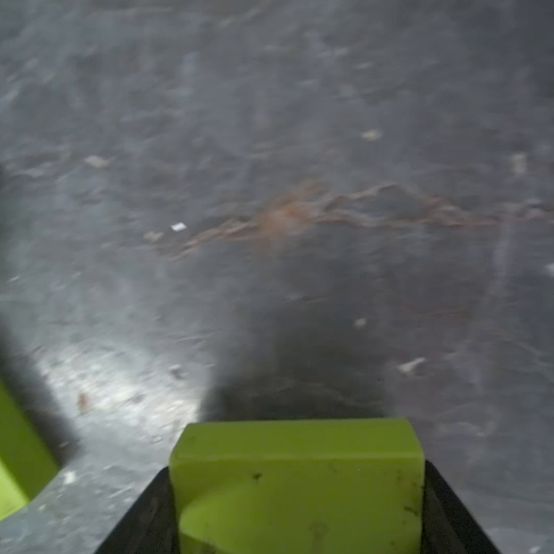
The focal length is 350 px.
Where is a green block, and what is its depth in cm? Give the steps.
Position in the image: (288, 490)
Edge pixels: (175, 494), (422, 489)
Size in the image = √((422 − 175)² + (494 − 489)²) = 247 px
Actual size ≈ 6.0 cm
Depth = focal length × actual size ÷ size in the image = 350 × 6.0 ÷ 247 = 8.5 cm
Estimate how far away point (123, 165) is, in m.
0.097
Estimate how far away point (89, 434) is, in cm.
11.0
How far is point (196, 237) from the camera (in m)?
0.100
